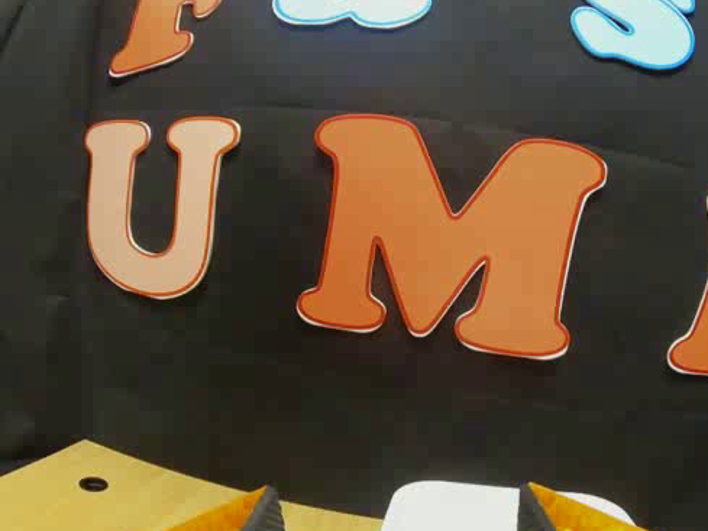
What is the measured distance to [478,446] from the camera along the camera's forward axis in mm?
566

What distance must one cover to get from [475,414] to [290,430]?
268 millimetres

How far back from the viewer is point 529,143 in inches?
20.35

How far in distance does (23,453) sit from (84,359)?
274mm

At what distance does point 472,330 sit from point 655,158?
0.35 m

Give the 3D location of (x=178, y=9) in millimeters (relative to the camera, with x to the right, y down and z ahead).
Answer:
(-302, -488, 624)

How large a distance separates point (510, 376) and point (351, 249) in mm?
273

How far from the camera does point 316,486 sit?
0.64 metres

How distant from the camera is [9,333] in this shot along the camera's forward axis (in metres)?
0.65

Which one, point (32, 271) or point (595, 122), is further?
point (32, 271)

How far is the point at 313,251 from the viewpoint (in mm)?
590

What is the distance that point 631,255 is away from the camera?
1.636 feet

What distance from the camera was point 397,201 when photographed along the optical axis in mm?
555

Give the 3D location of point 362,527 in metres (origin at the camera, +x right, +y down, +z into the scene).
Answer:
(0.005, 0.462, 0.616)

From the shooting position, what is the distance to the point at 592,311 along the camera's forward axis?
0.52 metres

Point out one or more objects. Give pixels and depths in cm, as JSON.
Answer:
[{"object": "wooden desktop", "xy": [47, 530], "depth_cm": 44.0}]
